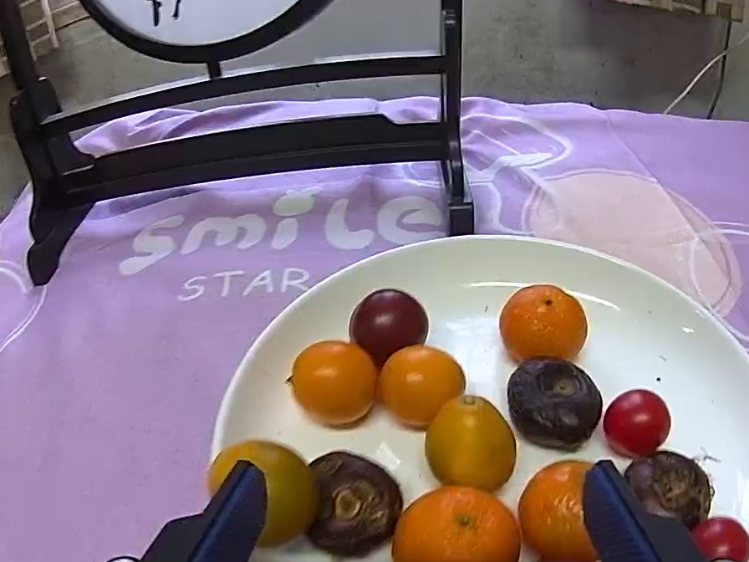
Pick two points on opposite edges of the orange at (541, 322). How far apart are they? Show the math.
Physical size ≈ 4.4 cm
Edge pixels: (499, 323), (586, 322)
Apparent size = √((586 − 499)² + (323 − 322)²) = 87 px
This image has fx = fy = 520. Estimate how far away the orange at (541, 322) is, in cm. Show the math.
Distance = focal length × physical size ÷ apparent size = 520 × 4.4 ÷ 87 = 26.3 cm
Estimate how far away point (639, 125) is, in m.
0.452
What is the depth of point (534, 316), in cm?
24.6
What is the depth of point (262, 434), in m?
0.220
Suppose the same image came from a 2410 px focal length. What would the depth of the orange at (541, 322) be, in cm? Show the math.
Distance = focal length × physical size ÷ apparent size = 2410 × 4.4 ÷ 87 = 121.9 cm
